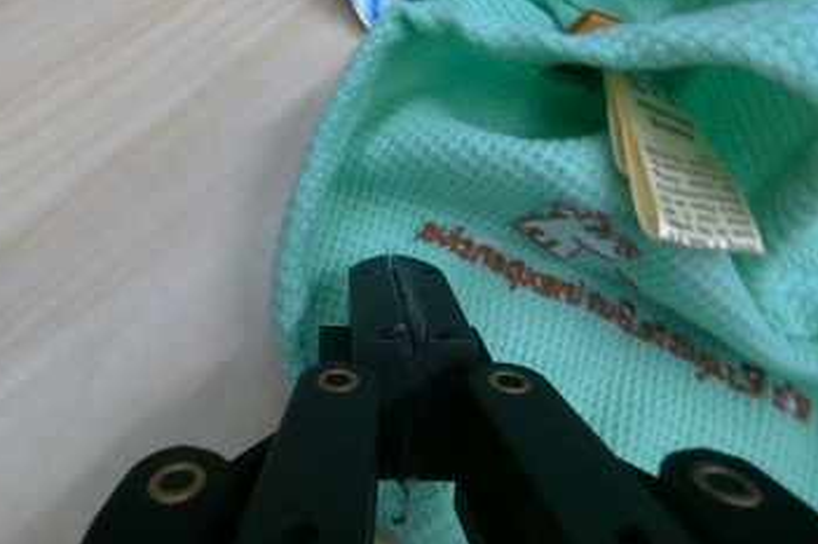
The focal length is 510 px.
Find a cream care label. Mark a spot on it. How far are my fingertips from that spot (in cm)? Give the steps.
Where the fingertips would meet: at (390, 301), depth ≈ 11.4 cm
Cream care label: at (680, 162), depth ≈ 9.4 cm
Forward = object depth − fingertip depth = 9.4 − 11.4 = -2.0 cm
Right of the fingertips ≈ 5.3 cm
Down from the fingertips ≈ -2.7 cm
Total distance = √(forward² + right² + down²) = √((-2.0)² + 5.3² + (-2.7)²) = 6.3 cm
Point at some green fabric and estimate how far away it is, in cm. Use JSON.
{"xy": [575, 162], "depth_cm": 9.9}
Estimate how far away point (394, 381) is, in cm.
7.7
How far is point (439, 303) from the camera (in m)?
0.085
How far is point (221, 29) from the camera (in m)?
0.136
